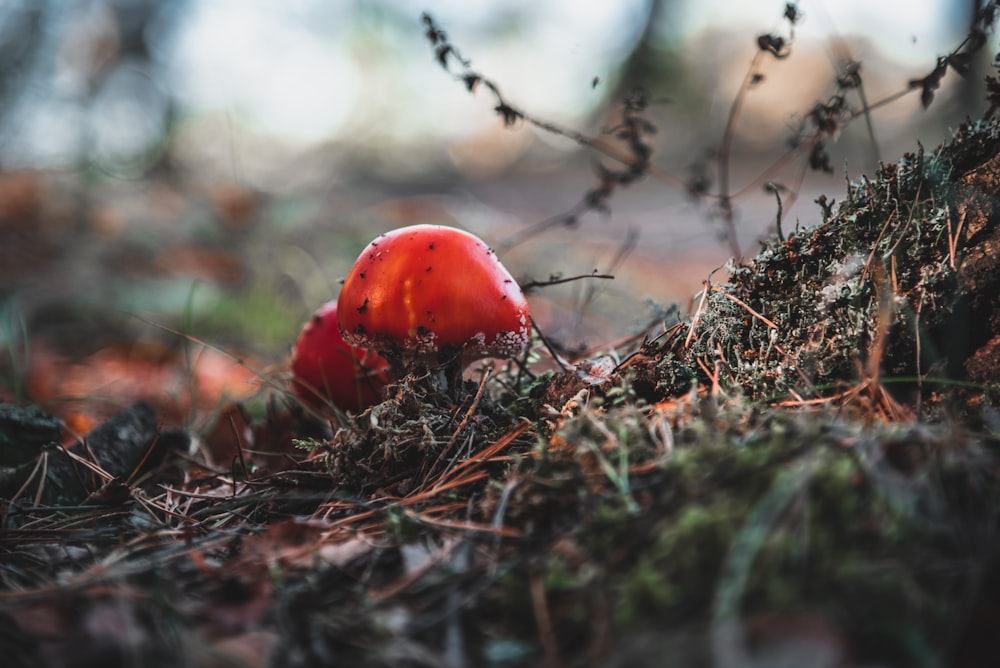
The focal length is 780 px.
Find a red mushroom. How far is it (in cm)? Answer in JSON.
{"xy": [432, 297], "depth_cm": 27.1}
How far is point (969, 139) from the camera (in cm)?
25.3
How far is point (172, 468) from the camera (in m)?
0.324
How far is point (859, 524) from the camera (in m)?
0.170
